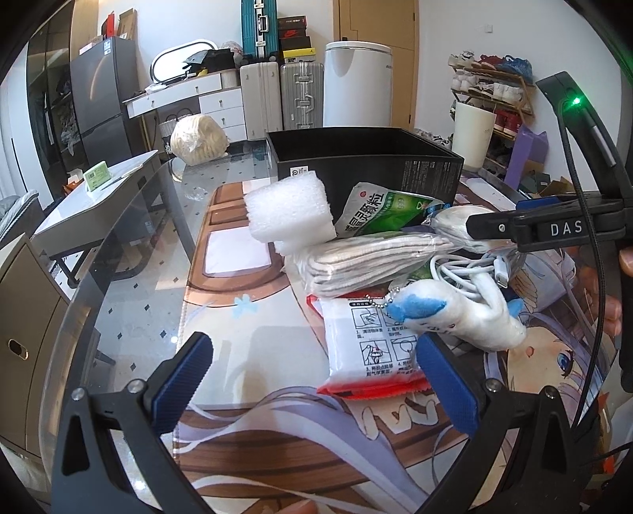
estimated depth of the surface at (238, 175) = 33.5 centimetres
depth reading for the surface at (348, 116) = 39.4 centimetres
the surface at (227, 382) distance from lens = 11.7 centimetres
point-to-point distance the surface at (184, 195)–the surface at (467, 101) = 206.4 centimetres
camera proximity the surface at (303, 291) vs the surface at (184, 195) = the surface at (303, 291)
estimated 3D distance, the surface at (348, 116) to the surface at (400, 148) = 18.1 centimetres
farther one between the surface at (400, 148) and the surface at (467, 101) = the surface at (467, 101)
